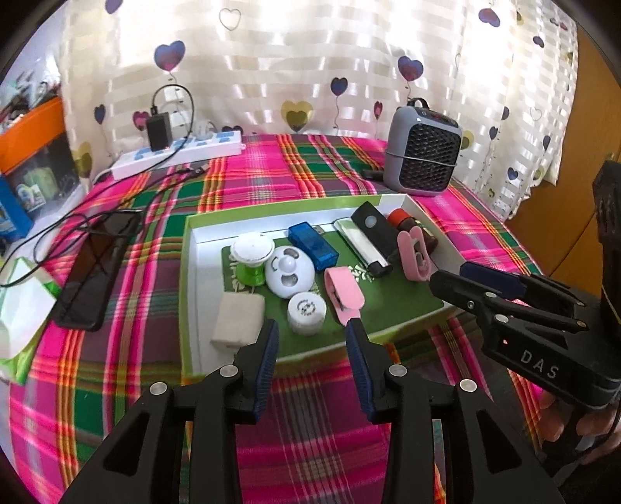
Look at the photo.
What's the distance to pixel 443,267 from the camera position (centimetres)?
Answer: 22.0
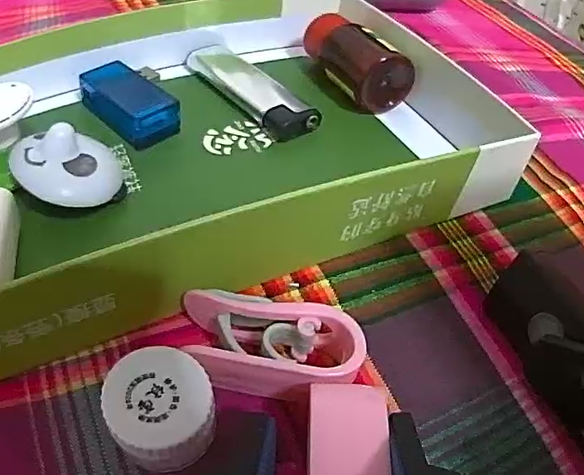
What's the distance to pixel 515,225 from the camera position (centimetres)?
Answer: 19.0
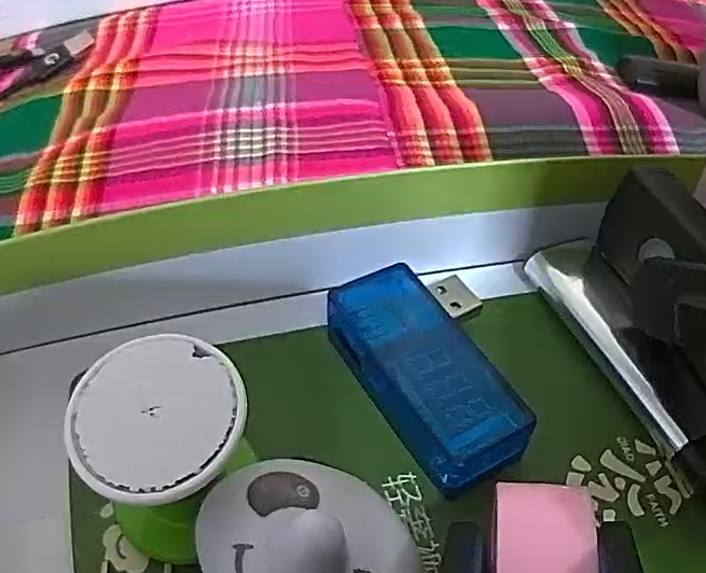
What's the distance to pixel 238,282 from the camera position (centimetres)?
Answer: 16.1
